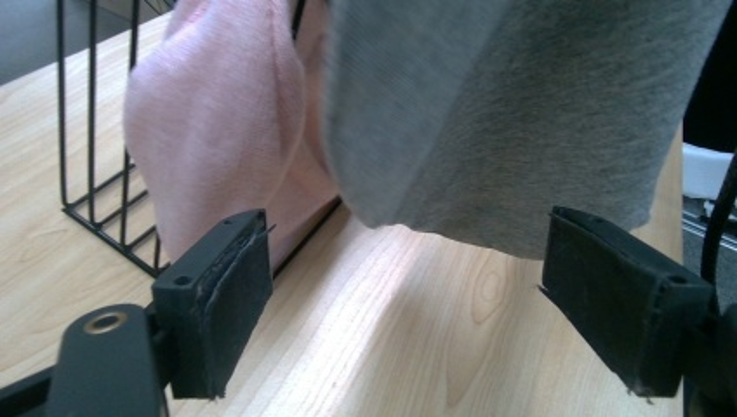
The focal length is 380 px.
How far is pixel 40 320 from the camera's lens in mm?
226

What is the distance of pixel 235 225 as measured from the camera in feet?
0.292

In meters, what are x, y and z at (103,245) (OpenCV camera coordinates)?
(-0.185, 0.026, 0.260)

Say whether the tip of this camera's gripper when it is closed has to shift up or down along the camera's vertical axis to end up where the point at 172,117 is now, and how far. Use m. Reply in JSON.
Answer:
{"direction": "up", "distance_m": 0.044}

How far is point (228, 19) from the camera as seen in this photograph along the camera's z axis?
13.3 centimetres

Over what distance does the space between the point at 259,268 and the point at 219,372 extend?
0.093ft

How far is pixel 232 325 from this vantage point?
3.07 inches

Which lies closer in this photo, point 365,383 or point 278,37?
point 278,37

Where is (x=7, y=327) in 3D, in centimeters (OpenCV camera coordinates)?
(-21.4, 7.0, 22.2)

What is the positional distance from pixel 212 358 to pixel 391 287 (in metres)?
0.200

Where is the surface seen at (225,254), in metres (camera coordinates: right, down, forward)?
(-0.030, 0.010, 0.078)

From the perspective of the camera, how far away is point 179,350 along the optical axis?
0.223ft

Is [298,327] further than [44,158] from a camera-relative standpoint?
No

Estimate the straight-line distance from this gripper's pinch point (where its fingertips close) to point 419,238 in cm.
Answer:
18.0

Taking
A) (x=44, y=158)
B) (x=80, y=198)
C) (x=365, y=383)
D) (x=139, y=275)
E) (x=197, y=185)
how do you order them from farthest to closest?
(x=44, y=158)
(x=80, y=198)
(x=139, y=275)
(x=365, y=383)
(x=197, y=185)

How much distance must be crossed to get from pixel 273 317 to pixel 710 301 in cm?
22.2

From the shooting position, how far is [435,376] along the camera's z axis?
229 mm

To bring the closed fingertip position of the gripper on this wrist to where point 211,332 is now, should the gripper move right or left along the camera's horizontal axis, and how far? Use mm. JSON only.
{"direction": "left", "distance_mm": 39}

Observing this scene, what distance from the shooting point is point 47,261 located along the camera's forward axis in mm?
249

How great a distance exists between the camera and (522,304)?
0.264 m

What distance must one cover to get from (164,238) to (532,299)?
23.7 centimetres

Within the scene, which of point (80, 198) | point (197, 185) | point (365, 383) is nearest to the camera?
point (197, 185)

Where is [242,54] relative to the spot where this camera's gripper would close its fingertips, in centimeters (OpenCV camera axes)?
(-5.4, -6.2, 1.9)

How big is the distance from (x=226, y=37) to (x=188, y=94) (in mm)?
27

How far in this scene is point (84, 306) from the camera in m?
0.234

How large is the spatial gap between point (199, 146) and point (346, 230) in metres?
0.154

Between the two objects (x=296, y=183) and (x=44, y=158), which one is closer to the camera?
(x=296, y=183)
